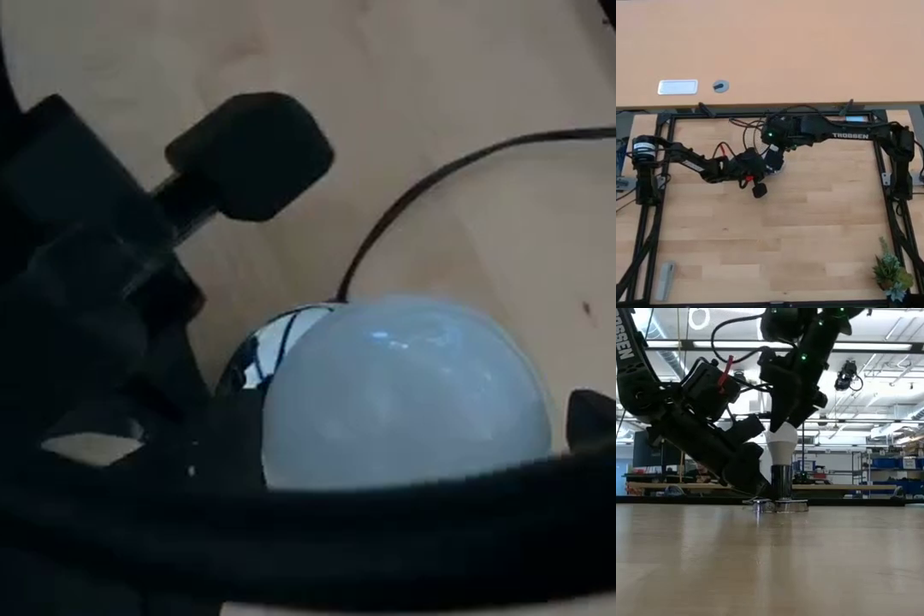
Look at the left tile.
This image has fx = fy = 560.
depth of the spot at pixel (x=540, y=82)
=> 26.1 cm
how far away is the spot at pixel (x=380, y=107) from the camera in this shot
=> 25.9 cm
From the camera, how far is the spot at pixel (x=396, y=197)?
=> 25.3 cm
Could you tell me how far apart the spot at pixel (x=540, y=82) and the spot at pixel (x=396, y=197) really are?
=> 9.4 cm
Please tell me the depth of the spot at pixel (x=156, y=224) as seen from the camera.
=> 12.7 cm
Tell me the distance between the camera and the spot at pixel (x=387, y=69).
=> 26.2 cm
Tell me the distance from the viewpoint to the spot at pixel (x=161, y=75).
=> 26.0 cm
